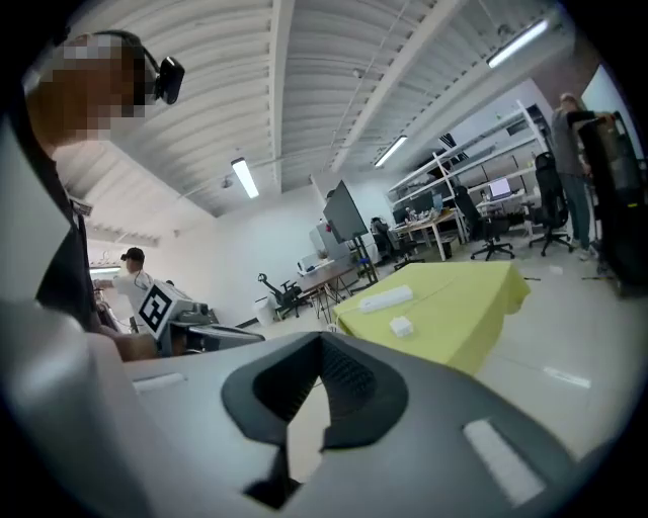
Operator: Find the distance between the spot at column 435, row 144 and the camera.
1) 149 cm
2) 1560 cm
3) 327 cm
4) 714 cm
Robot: 3) 327 cm
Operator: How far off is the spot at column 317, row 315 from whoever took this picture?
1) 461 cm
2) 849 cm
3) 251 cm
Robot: 3) 251 cm
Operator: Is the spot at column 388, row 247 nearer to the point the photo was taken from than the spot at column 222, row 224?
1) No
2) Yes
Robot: 2) Yes
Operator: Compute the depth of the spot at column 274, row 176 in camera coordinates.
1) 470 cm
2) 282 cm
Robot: 2) 282 cm
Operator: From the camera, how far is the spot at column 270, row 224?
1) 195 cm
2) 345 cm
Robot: 2) 345 cm
